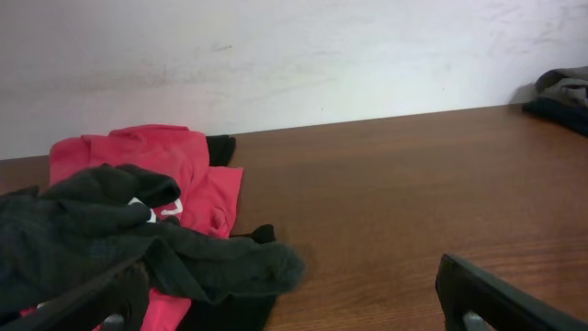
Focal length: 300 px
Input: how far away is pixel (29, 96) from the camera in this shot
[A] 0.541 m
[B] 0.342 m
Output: A
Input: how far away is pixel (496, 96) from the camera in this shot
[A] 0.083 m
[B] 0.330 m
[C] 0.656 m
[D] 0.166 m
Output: C
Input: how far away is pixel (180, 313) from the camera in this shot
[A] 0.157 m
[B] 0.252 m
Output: B
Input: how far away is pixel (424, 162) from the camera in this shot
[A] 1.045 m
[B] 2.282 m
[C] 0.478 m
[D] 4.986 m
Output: C
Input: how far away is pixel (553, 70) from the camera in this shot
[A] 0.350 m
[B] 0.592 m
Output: B
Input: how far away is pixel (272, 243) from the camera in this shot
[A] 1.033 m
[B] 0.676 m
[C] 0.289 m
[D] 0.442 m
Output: C
